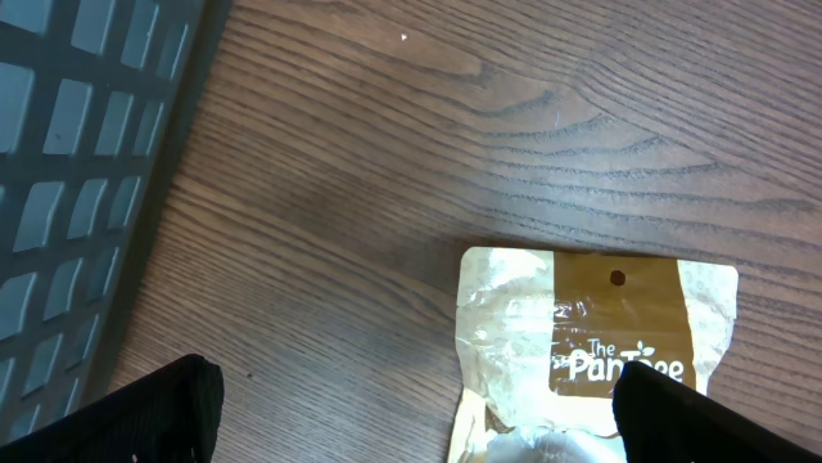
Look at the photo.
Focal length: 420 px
| side offset from the gripper to the brown snack bag at pixel x=567, y=314 | right by 7.1 centimeters |
| the brown snack bag at pixel x=567, y=314 offset from the gripper tips along pointing direction | 8.2 centimeters |
